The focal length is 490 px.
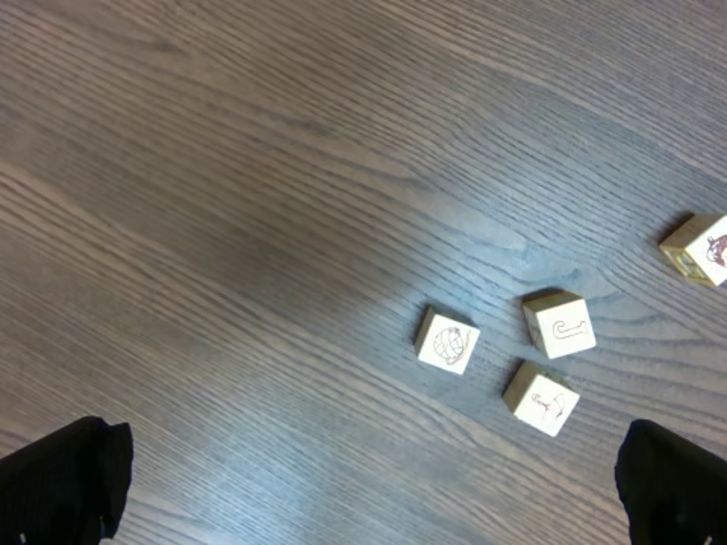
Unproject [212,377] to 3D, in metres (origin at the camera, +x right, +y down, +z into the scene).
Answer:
(-0.103, 0.072, 0.335)

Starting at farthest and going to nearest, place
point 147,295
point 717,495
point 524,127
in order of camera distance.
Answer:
point 147,295 → point 524,127 → point 717,495

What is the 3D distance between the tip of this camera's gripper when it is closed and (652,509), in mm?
52

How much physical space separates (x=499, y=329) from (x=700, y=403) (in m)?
0.14

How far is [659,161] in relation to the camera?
0.31 metres

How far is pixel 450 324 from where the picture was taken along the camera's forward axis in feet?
0.96

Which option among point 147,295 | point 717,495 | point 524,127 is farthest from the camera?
point 147,295

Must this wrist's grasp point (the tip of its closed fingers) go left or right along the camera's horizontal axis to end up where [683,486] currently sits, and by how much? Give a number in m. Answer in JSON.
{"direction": "right", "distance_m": 0.051}

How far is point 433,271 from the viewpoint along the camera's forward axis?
321mm

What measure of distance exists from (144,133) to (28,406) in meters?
0.21

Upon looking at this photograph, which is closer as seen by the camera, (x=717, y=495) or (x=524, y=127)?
(x=717, y=495)

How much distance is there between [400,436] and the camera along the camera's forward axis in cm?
33.5

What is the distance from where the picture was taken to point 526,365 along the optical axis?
31.7 cm

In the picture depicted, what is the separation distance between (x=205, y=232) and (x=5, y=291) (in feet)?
0.49

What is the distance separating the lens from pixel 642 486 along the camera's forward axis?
8.2 cm

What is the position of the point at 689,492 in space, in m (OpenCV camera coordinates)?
(0.048, 0.033, 0.073)

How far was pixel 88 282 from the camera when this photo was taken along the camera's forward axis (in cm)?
33.0

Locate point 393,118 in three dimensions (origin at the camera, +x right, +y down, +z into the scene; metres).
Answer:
(0.018, -0.097, 0.310)

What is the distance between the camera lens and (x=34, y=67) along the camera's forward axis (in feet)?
1.03

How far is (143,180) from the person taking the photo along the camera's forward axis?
1.051ft

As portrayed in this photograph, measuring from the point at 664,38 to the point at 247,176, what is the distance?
271 mm

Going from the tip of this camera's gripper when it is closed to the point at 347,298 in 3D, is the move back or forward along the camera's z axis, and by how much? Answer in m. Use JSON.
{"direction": "forward", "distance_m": 0.230}

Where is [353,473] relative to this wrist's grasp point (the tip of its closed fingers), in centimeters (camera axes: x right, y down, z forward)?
(-0.5, 10.5, 24.4)

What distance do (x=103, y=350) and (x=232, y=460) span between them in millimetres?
118

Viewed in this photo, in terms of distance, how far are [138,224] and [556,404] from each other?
29.0 centimetres

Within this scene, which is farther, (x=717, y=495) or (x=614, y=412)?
(x=614, y=412)

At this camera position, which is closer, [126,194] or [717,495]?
[717,495]
